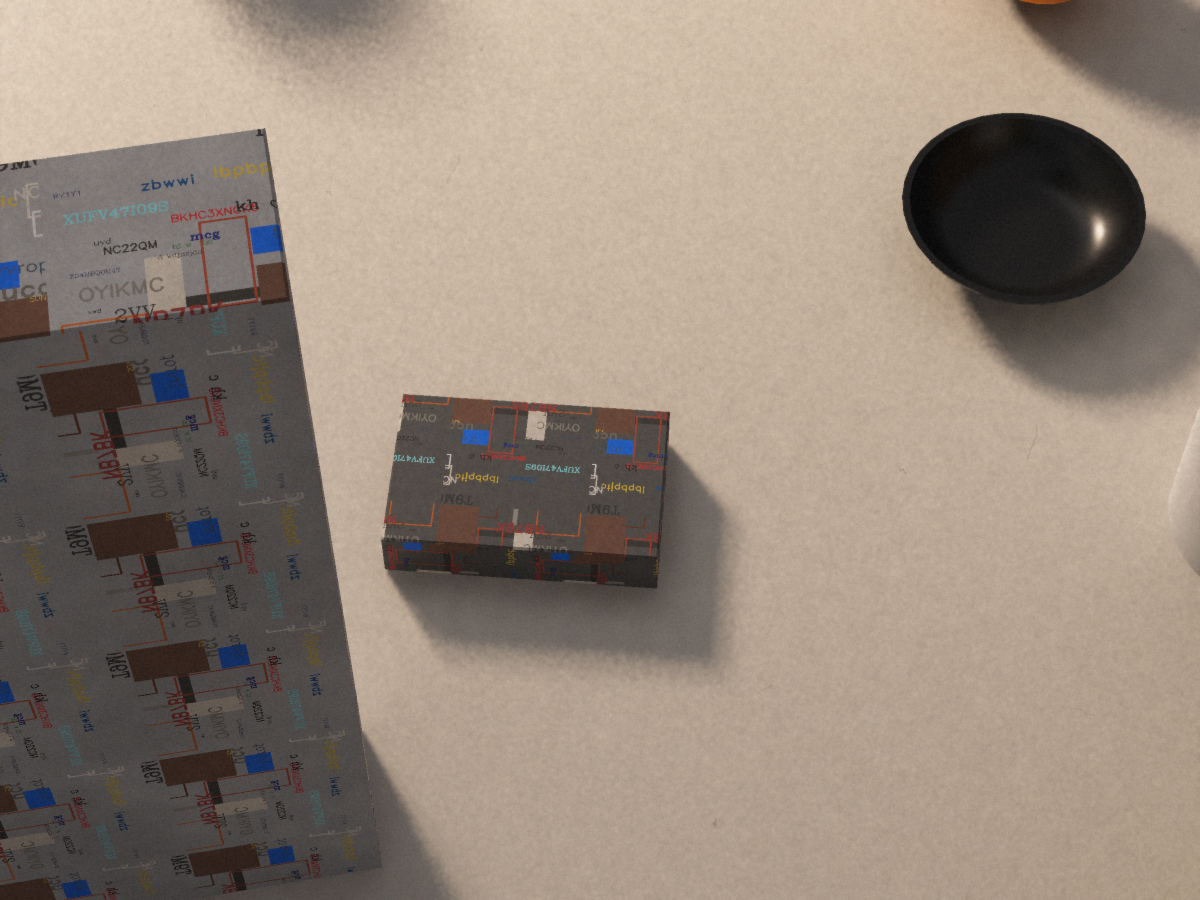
Give me the direct distance from the bowl at (1023, 208) to the box at (527, 491).
Options: 24 cm | 17 cm
Answer: 24 cm
Would the box at (527, 491) be more than 60 cm from the camera in this shot?
Options: Yes | No
Answer: Yes
How much distance separates the camera from the bowl at (1023, 208)?
Options: 103 cm | 49 cm
Answer: 103 cm
is point (694, 276) more distant from the lens than point (336, 822)
Options: No | Yes
Answer: Yes
Give me the range from the camera to point (482, 548).
Options: 92 cm | 146 cm | 58 cm | 231 cm
Answer: 92 cm
Point (707, 523) — depth?
Options: 45 cm | 95 cm
Answer: 95 cm
From point (482, 548), how far is point (336, 822)?
Options: 13 cm | 23 cm | 4 cm | 7 cm
Answer: 13 cm
